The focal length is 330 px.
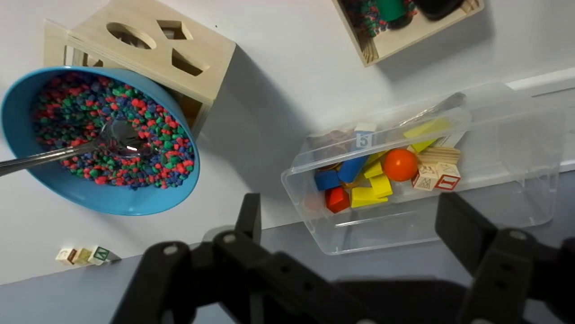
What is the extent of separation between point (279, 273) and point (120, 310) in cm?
4.1

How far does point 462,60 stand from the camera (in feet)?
1.437

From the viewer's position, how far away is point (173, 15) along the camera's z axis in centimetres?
39.7

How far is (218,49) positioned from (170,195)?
184mm

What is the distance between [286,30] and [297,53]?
0.111 feet

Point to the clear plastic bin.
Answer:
(537, 198)

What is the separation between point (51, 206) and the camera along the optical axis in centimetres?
71.4

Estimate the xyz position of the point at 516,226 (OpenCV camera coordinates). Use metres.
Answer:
(0.330, 0.091, 0.482)

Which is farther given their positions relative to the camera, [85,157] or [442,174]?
[442,174]

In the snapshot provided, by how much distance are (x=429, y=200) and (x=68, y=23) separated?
0.619 metres

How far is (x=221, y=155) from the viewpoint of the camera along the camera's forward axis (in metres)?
0.579

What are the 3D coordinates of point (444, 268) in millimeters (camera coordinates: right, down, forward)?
(238, 161, 509)

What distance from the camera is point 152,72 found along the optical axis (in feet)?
1.022

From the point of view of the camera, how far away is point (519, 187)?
1.800 feet

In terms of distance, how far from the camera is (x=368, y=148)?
0.400 meters

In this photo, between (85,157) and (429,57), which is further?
(429,57)

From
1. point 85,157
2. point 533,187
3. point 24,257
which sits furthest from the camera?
point 24,257

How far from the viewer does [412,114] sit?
0.483 m

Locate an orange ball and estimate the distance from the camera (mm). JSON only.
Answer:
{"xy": [400, 165], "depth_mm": 501}
